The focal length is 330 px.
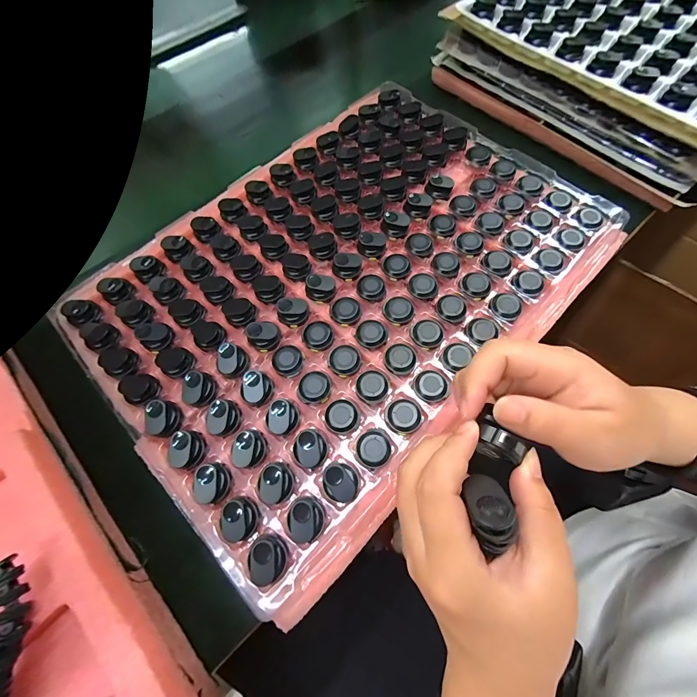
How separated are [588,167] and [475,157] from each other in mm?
154

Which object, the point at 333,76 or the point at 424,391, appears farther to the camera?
the point at 333,76

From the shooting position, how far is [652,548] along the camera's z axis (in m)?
0.279

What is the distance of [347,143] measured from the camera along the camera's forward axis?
0.414m

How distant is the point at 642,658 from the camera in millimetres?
182

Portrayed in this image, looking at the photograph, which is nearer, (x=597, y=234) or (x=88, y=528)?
(x=88, y=528)

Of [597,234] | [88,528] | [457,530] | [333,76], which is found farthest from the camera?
[333,76]

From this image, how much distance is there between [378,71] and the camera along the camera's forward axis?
74.1cm

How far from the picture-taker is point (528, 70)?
40.1cm

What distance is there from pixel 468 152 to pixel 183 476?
46.0 cm

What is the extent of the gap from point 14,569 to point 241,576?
128 mm

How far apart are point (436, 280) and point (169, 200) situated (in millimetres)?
806

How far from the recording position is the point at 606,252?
0.343 metres

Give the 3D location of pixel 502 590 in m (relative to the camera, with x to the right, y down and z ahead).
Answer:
(0.067, 0.105, 0.141)

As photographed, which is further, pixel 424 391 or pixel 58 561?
pixel 424 391

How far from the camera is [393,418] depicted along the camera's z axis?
0.275 m

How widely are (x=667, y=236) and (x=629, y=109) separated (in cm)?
56.5

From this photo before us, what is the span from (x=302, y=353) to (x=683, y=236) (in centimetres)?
92.4

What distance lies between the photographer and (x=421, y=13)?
2.263ft

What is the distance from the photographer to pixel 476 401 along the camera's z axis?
0.174 m

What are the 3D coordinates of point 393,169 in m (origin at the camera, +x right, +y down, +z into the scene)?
(0.055, -0.217, 0.395)

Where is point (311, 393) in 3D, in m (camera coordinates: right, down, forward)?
(-0.032, 0.040, 0.287)

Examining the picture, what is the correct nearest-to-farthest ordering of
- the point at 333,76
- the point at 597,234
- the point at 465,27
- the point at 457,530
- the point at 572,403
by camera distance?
the point at 457,530 < the point at 572,403 < the point at 597,234 < the point at 465,27 < the point at 333,76
